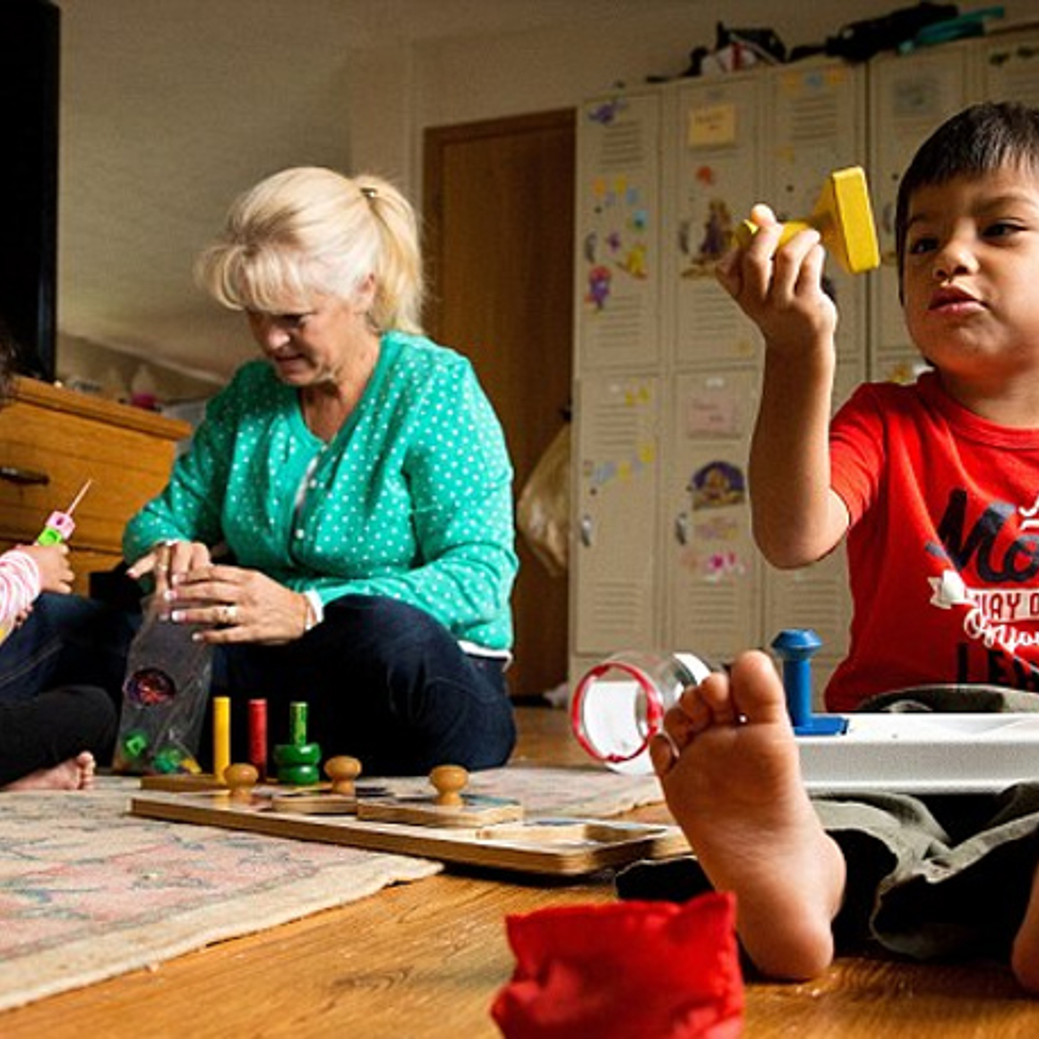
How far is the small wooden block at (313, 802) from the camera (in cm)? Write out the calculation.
Endpoints: (269, 802), (357, 802)
Actual size ≈ 7.3 cm
Size in the image = 357 - 269 = 88 px
Focal length ≈ 1420 px
Distance from the camera = focal length × actual size / size in the image = 1420 × 7.3 / 88 = 117.8 cm
